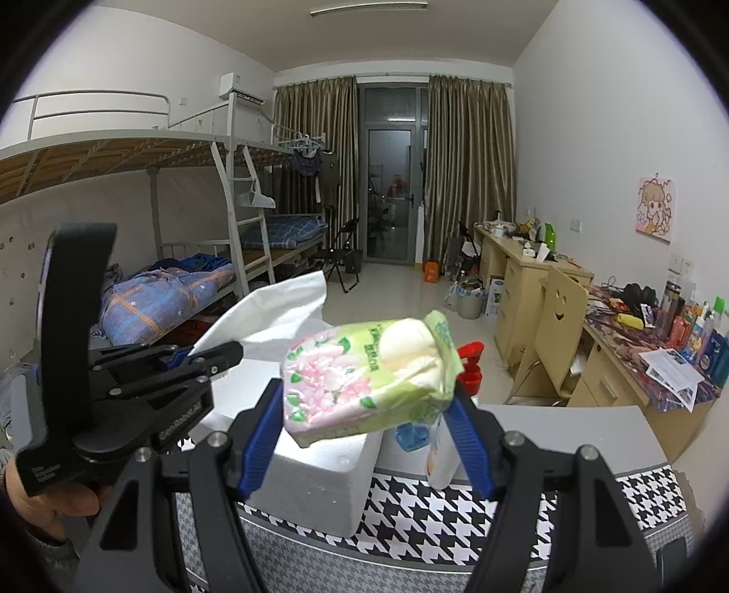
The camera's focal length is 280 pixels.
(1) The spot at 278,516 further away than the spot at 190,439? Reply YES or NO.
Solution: NO
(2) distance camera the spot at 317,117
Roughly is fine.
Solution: 3.1 m
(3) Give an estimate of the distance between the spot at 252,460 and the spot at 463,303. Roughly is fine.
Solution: 2.5 m
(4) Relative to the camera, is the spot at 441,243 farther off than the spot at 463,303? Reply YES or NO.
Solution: YES
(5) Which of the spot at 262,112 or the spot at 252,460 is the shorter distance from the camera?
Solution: the spot at 252,460
